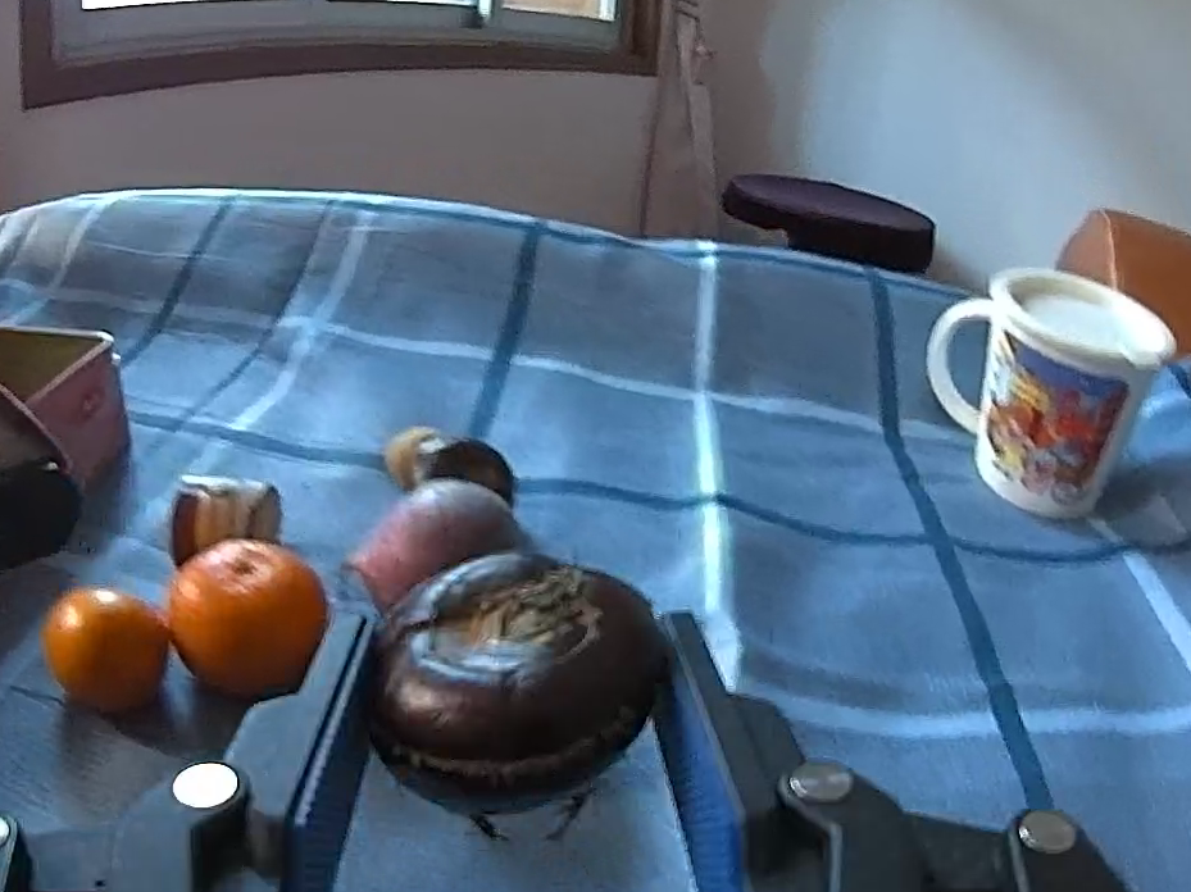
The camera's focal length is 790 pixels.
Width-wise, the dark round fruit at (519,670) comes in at 39 millimeters.
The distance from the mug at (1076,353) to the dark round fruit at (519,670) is 307 millimeters.
